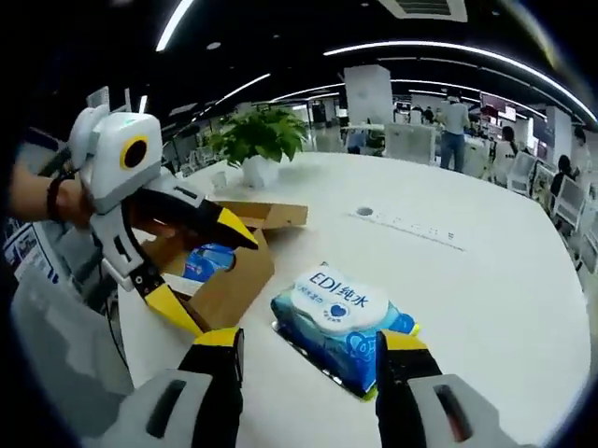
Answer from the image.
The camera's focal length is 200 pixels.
Prompt: Can you tell me which is farther away, the round grommet at pixel x=364, y=212 or the long white strip at pixel x=411, y=229?
Response: the round grommet

Prompt: Please give distance of pixel x=309, y=315 from the brown cardboard shoe box at pixel x=228, y=275. Use m.
Response: ~0.120 m

Prompt: What distance separates the brown cardboard shoe box at pixel x=228, y=275 from the camera? Use m.
Response: ~0.238 m

Prompt: How far away from the viewer does the potted green plant at pixel x=251, y=140 sit? Use m.
Response: ~0.591 m

Prompt: how far apart the long white strip at pixel x=411, y=229 and the round grommet at pixel x=364, y=212
Use m.
Response: ~0.126 m

Prompt: Can you tell me whether pixel x=309, y=315 or pixel x=437, y=300 is closer to the camera?
Response: pixel x=309, y=315

Prompt: Find the distance between pixel x=165, y=296 and the potted green plant at pixel x=251, y=140. Use m.
Response: ~0.624 m

